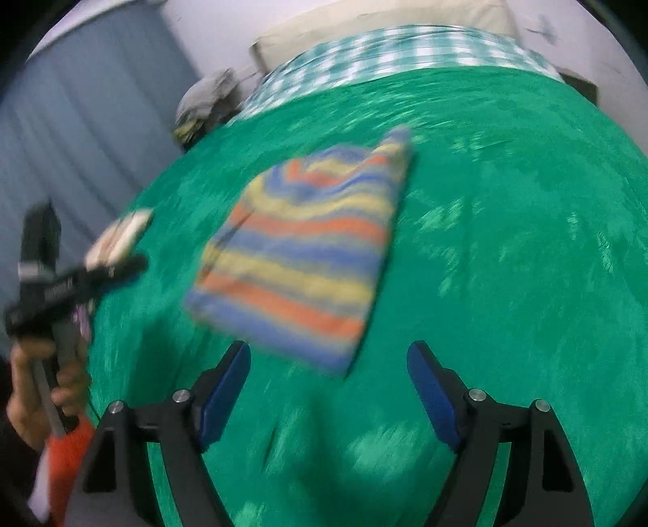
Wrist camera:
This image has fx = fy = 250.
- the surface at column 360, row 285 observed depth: 18.4cm
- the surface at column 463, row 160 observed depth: 23.7cm
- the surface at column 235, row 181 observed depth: 45.1cm
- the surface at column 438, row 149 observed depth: 26.5cm
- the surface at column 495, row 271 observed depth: 15.8cm
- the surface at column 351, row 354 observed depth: 16.6cm
